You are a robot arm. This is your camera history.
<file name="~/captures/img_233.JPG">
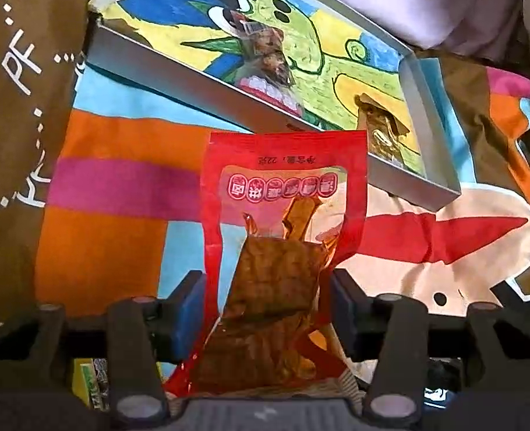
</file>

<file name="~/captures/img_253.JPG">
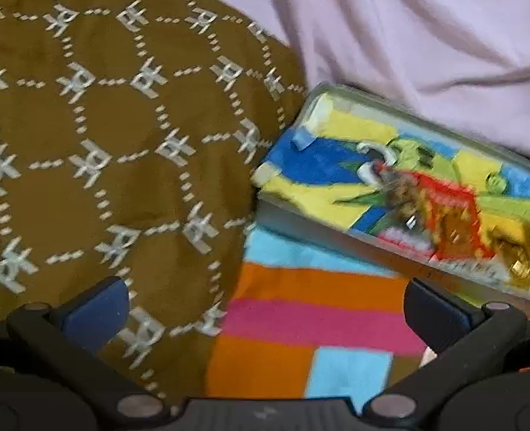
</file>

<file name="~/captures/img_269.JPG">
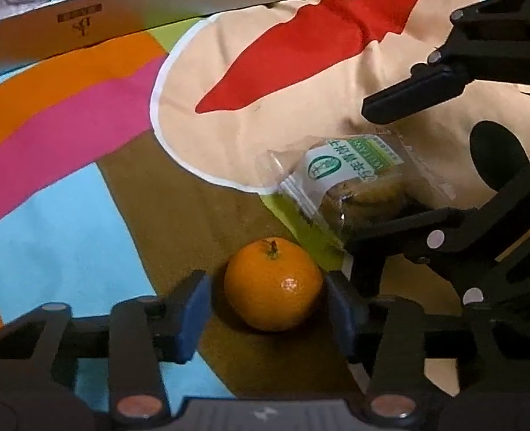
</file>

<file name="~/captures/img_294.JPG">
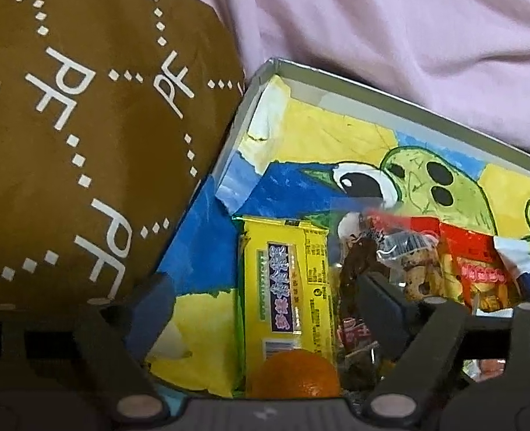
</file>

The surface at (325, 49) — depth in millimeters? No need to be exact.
311
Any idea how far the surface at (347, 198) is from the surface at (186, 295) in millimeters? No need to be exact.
139
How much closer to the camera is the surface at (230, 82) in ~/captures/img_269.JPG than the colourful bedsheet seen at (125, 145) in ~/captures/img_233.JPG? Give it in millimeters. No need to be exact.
60
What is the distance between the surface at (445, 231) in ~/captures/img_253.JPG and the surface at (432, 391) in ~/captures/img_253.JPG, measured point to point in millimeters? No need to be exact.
386
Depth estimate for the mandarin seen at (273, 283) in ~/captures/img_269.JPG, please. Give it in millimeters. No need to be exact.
151
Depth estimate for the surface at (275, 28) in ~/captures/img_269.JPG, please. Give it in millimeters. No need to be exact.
237
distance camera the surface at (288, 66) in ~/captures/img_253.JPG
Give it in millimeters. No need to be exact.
475
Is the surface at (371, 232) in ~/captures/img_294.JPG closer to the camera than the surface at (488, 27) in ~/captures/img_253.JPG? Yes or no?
Yes
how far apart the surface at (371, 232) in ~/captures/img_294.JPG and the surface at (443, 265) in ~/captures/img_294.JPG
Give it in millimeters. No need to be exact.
51
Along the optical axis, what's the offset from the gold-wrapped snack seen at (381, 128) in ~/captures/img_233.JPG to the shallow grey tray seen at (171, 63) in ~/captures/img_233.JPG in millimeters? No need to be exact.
-138
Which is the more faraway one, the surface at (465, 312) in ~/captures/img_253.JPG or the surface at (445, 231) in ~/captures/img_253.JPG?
surface at (445, 231) in ~/captures/img_253.JPG
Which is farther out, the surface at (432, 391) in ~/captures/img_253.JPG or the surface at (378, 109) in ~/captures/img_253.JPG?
surface at (378, 109) in ~/captures/img_253.JPG
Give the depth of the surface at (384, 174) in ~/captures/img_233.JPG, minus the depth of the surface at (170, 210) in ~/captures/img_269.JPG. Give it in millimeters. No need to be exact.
189
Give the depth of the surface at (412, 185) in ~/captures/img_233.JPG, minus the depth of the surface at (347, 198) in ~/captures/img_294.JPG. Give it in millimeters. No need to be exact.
83
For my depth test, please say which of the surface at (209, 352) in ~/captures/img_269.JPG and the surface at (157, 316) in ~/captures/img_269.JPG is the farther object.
surface at (209, 352) in ~/captures/img_269.JPG
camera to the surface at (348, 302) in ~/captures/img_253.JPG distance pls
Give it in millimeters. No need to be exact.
358
